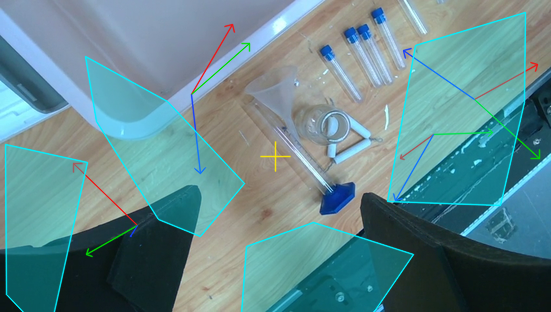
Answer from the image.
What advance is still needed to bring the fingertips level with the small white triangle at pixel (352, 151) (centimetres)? Around 16.8 centimetres
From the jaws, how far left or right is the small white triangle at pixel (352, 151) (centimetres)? Right 9.5 centimetres
